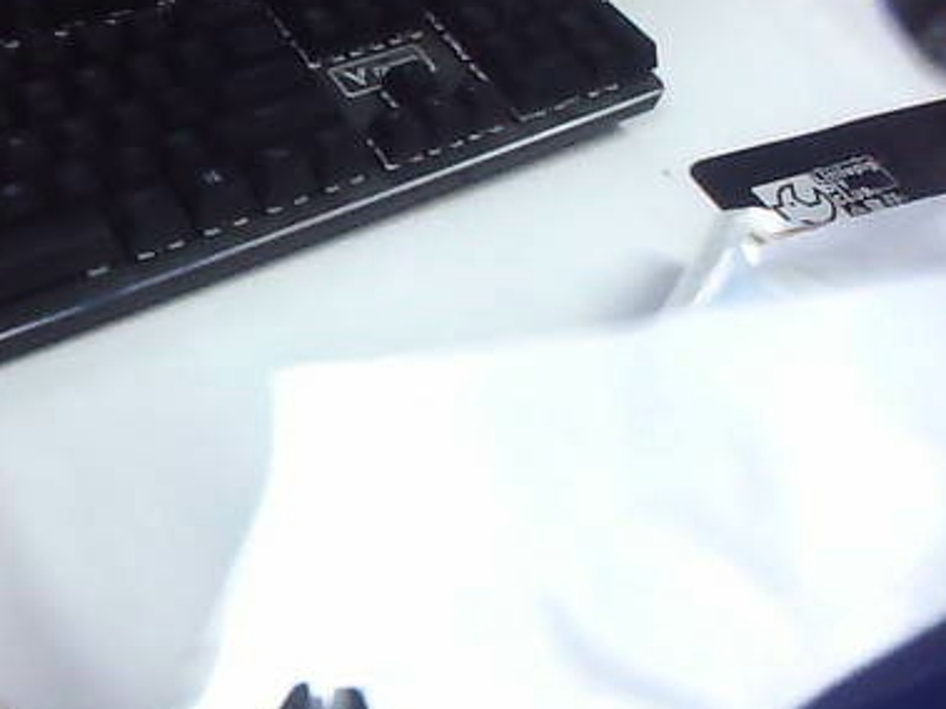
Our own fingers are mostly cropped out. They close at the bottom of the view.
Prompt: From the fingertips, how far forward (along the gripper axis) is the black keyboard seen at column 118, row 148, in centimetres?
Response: Close to 28.1 centimetres.

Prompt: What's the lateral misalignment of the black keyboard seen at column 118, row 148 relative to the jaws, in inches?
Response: It comes to 3.9 inches to the left.

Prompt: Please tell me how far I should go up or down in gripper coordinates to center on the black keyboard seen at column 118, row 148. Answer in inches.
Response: You'd move 2.9 inches down.

